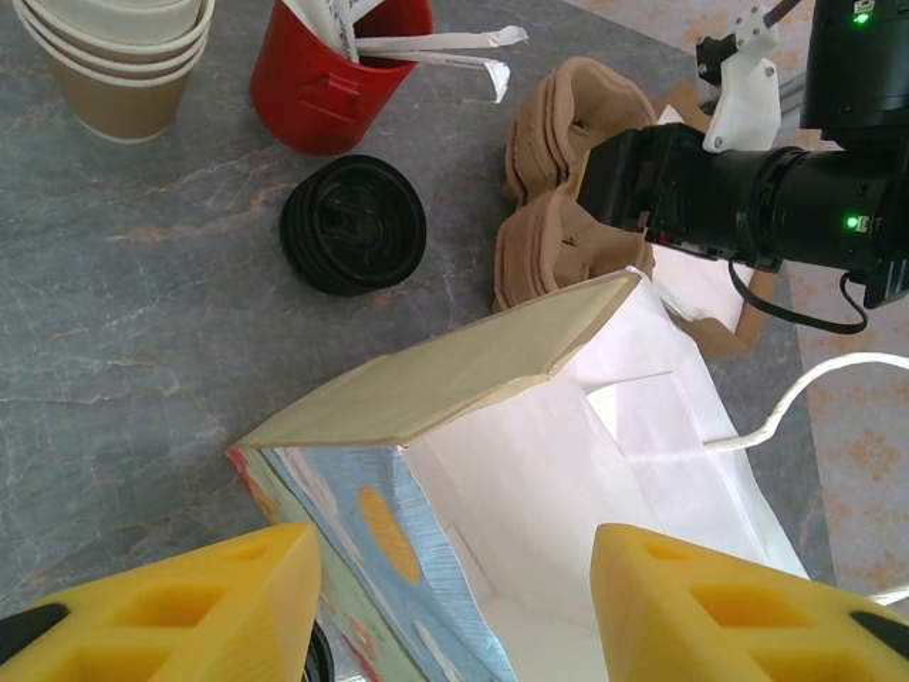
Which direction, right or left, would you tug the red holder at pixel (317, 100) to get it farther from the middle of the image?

left

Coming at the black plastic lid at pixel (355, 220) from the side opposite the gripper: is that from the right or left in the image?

left

